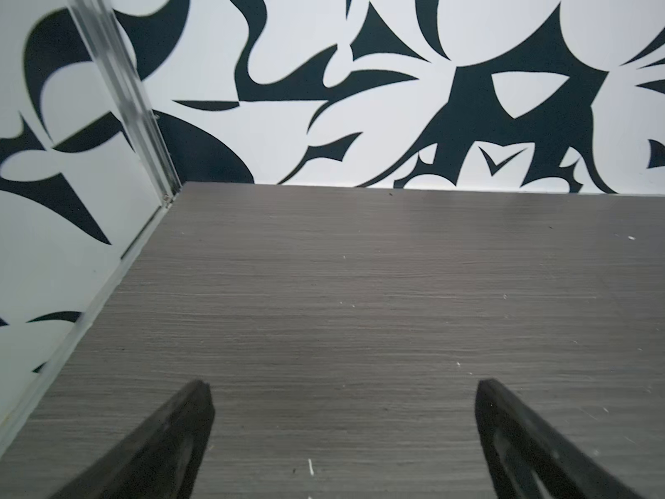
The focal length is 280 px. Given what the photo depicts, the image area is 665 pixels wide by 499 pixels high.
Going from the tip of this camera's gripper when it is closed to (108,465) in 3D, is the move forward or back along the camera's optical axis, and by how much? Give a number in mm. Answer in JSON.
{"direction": "back", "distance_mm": 33}

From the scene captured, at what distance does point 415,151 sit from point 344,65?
0.179 meters

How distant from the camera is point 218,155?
498mm

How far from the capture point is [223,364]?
28.1 centimetres

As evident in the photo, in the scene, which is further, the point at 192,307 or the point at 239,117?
the point at 239,117

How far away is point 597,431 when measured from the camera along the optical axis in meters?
0.241

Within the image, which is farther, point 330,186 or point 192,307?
point 330,186

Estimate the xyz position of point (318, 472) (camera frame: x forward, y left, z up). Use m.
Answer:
(0.224, 0.010, -0.163)

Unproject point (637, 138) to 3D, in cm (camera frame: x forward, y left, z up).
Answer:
(45.9, -53.1, 18.0)

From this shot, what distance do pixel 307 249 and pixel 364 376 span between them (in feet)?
0.577

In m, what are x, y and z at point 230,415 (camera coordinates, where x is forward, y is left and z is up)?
(0.251, 0.089, -0.135)

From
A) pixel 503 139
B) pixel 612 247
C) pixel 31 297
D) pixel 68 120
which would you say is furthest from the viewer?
pixel 503 139

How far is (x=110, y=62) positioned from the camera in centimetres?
38.4

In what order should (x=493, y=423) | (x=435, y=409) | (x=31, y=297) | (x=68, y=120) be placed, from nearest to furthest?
(x=493, y=423) < (x=435, y=409) < (x=31, y=297) < (x=68, y=120)

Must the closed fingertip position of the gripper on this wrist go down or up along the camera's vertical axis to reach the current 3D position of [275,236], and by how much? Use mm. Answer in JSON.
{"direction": "up", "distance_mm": 66}

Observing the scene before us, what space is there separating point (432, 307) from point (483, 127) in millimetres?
319

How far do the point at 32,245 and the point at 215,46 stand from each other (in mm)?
320

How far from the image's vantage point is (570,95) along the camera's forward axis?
1.379 ft

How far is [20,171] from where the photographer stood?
0.300m

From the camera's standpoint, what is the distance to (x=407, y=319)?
0.314 meters

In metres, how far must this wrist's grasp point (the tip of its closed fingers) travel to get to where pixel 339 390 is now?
0.184

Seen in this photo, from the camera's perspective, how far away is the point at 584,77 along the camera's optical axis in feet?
1.325

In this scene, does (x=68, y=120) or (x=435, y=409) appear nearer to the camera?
(x=435, y=409)

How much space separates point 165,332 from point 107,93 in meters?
0.340

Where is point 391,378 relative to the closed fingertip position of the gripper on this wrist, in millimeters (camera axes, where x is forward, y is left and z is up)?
(175, -55, -68)

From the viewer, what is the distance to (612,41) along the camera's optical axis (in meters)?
0.373

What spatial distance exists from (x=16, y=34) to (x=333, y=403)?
471 mm
